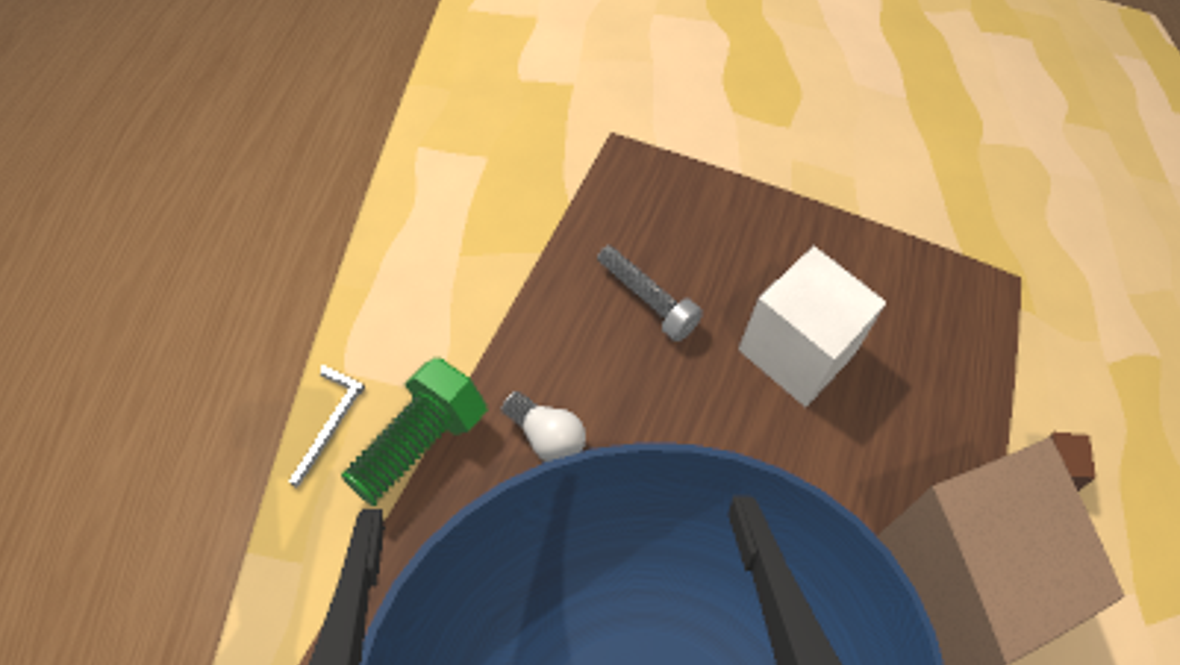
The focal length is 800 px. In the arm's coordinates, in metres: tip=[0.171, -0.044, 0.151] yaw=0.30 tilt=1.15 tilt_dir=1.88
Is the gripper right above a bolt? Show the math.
Bolt: pixel (413, 428)
Where the gripper would land if it went straight down: (542, 651)
Error right in the picture ≈ -0.048 m
Error up in the picture ≈ 0.087 m
Picture right, in the arm's axes = (cos(yaw), sin(yaw)) = (cos(0.30), sin(0.30)) = (0.955, 0.296)
Picture up, in the arm's axes = (-sin(yaw), cos(yaw)) = (-0.296, 0.955)
Move = error right × picture right + error up × picture up = -0.048 × (0.955, 0.296) + 0.087 × (-0.296, 0.955) = (-0.072, 0.069) m
Goal = tip + move = (0.171, -0.044) + (-0.072, 0.069) = (0.099, 0.025) m
Length of the move = √((-0.072)² + 0.069²) = 0.100 m
Lined up (within 0.02 m)? 0.100 ≥ 0.02, so no
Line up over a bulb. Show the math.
Bulb: pixel (545, 428)
Where the gripper would land if it went straight down: (542, 651)
Error right in the picture ≈ 0.004 m
Error up in the picture ≈ 0.088 m
Picture right, in the arm's axes = (cos(yaw), sin(yaw)) = (cos(0.30), sin(0.30)) = (0.955, 0.296)
Picture up, in the arm's axes = (-sin(yaw), cos(yaw)) = (-0.296, 0.955)
Move = error right × picture right + error up × picture up = 0.004 × (0.955, 0.296) + 0.088 × (-0.296, 0.955) = (-0.022, 0.085) m
Goal = tip + move = (0.171, -0.044) + (-0.022, 0.085) = (0.149, 0.041) m
Length of the move = √((-0.022)² + 0.085²) = 0.088 m
Already lined up (within 0.02 m)? 0.088 ≥ 0.02, so no
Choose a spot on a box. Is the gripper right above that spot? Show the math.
Box: pixel (1004, 560)
Where the gripper would land if it went straight down: (542, 651)
Error right in the picture ≈ 0.166 m
Error up in the picture ≈ 0.002 m
Picture right, in the arm's axes = (cos(yaw), sin(yaw)) = (cos(0.30), sin(0.30)) = (0.955, 0.296)
Picture up, in the arm's axes = (-sin(yaw), cos(yaw)) = (-0.296, 0.955)
Move = error right × picture right + error up × picture up = 0.166 × (0.955, 0.296) + 0.002 × (-0.296, 0.955) = (0.158, 0.051) m
Goal = tip + move = (0.171, -0.044) + (0.158, 0.051) = (0.329, 0.007) m
Length of the move = √(0.158² + 0.051²) = 0.166 m
Lined up (within 0.02 m)? 0.166 ≥ 0.02, so no
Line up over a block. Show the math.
Block: pixel (810, 325)
Where the gripper would land if it went straight down: (542, 651)
Error right in the picture ≈ 0.117 m
Error up in the picture ≈ 0.118 m
Picture right, in the arm's axes = (cos(yaw), sin(yaw)) = (cos(0.30), sin(0.30)) = (0.955, 0.296)
Picture up, in the arm's axes = (-sin(yaw), cos(yaw)) = (-0.296, 0.955)
Move = error right × picture right + error up × picture up = 0.117 × (0.955, 0.296) + 0.118 × (-0.296, 0.955) = (0.077, 0.147) m
Goal = tip + move = (0.171, -0.044) + (0.077, 0.147) = (0.248, 0.103) m
Length of the move = √(0.077² + 0.147²) = 0.166 m
Already lined up (within 0.02 m)? 0.166 ≥ 0.02, so no
